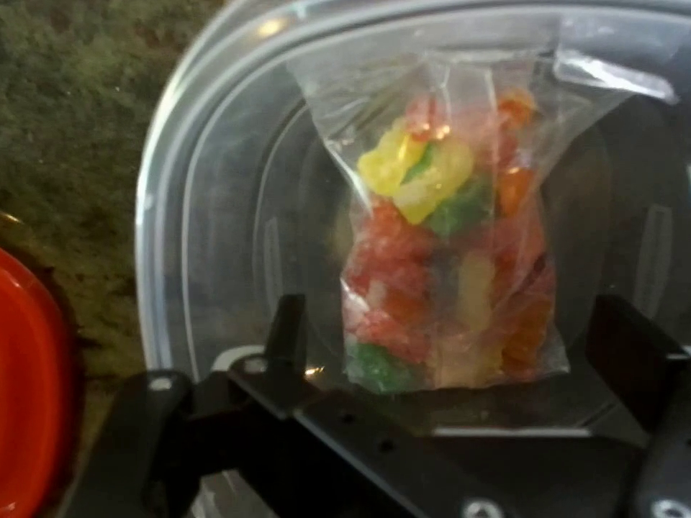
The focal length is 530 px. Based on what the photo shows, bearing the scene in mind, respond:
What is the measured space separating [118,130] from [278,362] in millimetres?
114

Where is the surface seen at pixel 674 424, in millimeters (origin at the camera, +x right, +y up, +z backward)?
(56, -28, -89)

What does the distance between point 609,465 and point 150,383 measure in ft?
0.283

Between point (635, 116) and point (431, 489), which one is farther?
point (635, 116)

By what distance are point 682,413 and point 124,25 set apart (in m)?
0.185

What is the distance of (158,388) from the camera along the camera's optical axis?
106 millimetres

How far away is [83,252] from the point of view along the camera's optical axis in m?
0.201

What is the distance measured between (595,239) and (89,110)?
18.8cm

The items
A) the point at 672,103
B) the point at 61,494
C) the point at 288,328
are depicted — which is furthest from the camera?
the point at 61,494

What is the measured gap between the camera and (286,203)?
0.194 m

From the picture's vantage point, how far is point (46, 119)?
18.4 centimetres

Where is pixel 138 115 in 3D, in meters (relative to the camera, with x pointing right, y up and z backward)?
(-0.071, 0.050, -0.182)

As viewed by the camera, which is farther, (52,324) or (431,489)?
(52,324)

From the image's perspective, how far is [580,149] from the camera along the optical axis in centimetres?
18.7

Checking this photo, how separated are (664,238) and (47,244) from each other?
0.233m

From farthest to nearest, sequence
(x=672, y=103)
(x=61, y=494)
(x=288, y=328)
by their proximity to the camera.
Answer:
1. (x=61, y=494)
2. (x=672, y=103)
3. (x=288, y=328)

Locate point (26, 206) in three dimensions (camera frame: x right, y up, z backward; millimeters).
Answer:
(-118, 19, -195)

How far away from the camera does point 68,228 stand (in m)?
0.198

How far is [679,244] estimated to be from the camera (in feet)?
0.656

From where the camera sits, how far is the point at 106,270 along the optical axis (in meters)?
0.204

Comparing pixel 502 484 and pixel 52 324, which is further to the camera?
pixel 52 324

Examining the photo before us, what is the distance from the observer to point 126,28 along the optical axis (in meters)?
0.173

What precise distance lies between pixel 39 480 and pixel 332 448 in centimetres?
20.3
